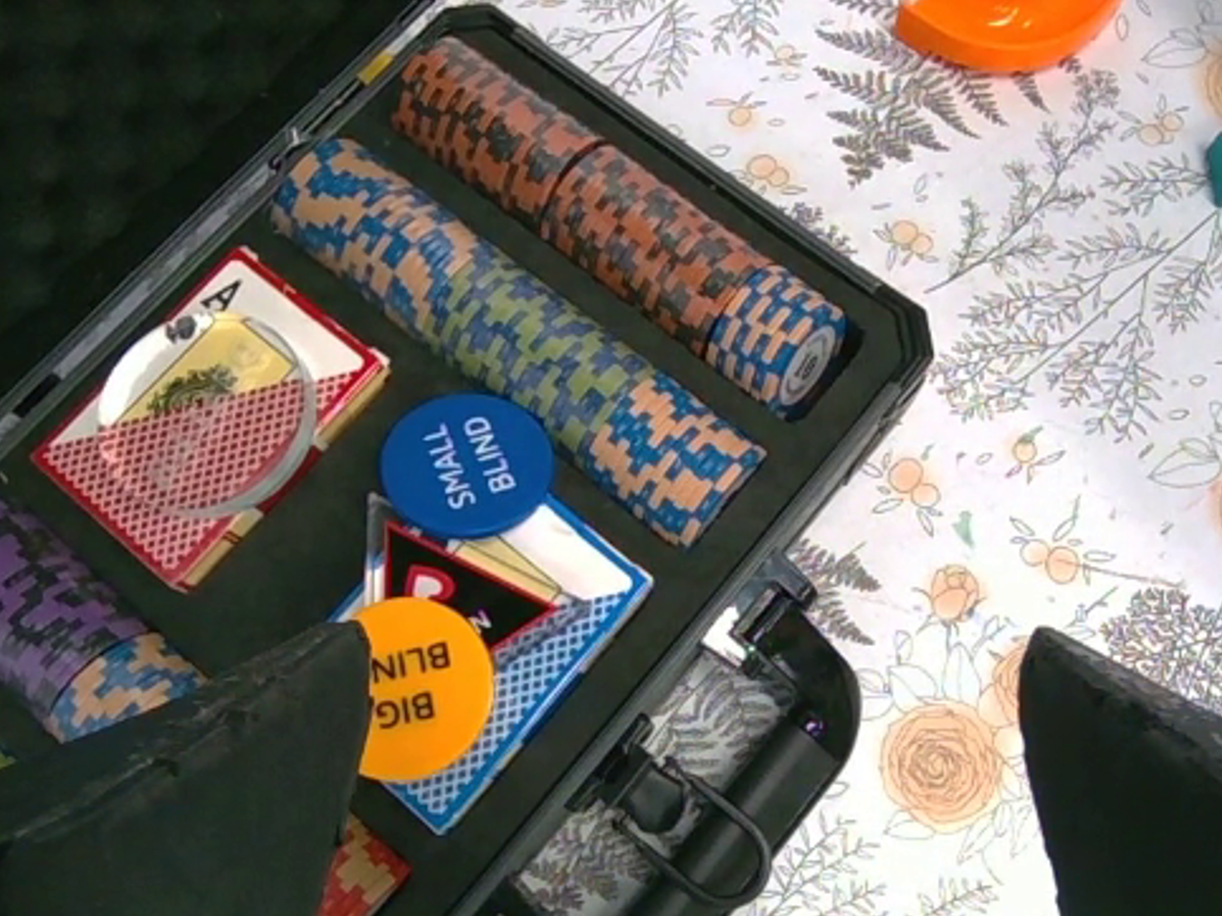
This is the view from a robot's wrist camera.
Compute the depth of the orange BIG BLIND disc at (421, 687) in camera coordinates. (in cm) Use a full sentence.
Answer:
Looking through the camera, the orange BIG BLIND disc at (421, 687) is about 28.9 cm away.
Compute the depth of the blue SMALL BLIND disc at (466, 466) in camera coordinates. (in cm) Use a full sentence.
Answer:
Looking through the camera, the blue SMALL BLIND disc at (466, 466) is about 31.0 cm away.
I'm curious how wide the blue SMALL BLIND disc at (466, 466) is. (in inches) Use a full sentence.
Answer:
The real width of the blue SMALL BLIND disc at (466, 466) is roughly 1.9 in.
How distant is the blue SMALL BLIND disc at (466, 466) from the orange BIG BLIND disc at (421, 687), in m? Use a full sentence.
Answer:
distance from the orange BIG BLIND disc at (421, 687) to the blue SMALL BLIND disc at (466, 466) is roughly 0.064 m
